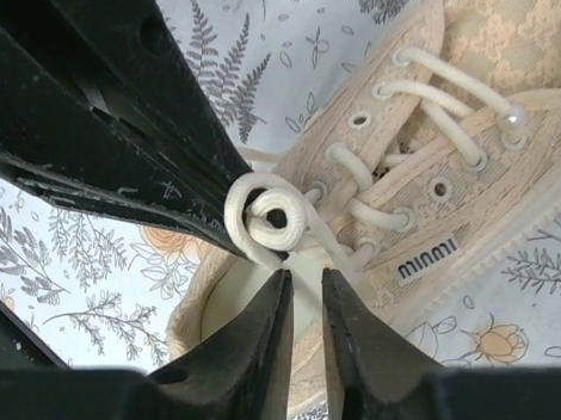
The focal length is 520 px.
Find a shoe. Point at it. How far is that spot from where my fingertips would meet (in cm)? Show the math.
Where the fingertips would meet: at (306, 280), depth ≈ 14.9 cm
Shoe: at (470, 128), depth ≈ 17.7 cm
Ahead = object depth − fingertip depth = 17.7 − 14.9 = 2.8 cm
Right of the fingertips ≈ 5.6 cm
Down from the fingertips ≈ -4.9 cm
Distance = √(ahead² + right² + down²) = √(2.8² + 5.6² + (-4.9)²) = 8.0 cm
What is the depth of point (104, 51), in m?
0.10
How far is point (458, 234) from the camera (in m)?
0.18
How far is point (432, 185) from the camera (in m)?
0.18
